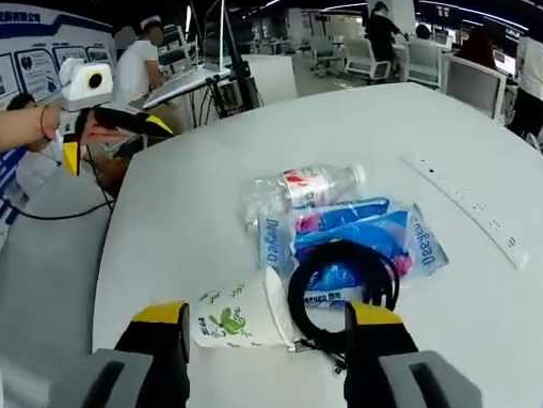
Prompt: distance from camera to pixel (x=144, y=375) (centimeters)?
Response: Roughly 4.6 centimeters.

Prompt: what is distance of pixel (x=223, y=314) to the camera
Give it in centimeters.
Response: Roughly 15.9 centimeters.

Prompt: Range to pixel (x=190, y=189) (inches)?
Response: Roughly 15.7 inches.

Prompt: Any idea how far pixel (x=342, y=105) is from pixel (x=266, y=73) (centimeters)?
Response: Roughly 150.8 centimeters.

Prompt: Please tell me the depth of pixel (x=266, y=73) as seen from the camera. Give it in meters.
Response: Roughly 1.794 meters.

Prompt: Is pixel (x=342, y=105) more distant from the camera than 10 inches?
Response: Yes.

